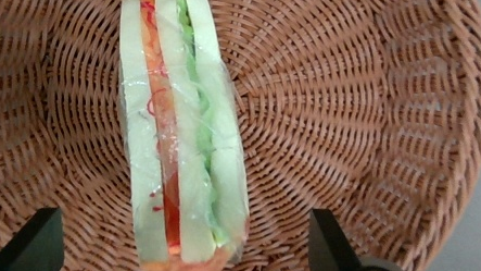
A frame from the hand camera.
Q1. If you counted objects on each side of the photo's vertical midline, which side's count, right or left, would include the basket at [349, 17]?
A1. Right.

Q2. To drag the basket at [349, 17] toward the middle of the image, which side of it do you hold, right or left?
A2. Left.

